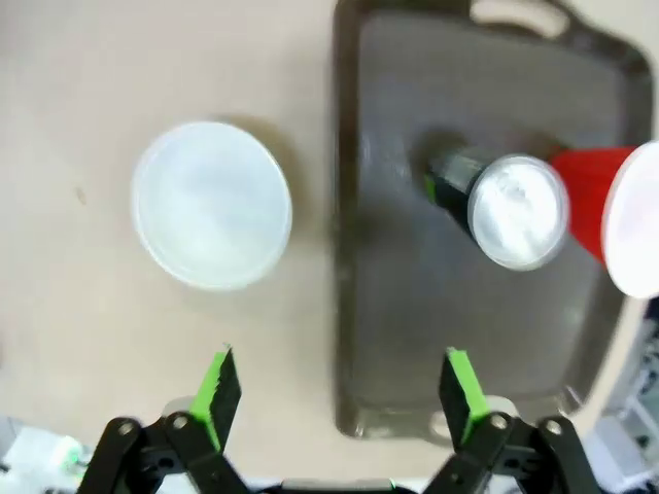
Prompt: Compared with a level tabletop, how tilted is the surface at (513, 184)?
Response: 1 deg.

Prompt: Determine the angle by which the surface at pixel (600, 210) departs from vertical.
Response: 15 deg.

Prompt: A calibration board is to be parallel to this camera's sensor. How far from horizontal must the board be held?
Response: 20 deg.

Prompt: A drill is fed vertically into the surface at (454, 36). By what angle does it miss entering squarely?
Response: 0 deg.

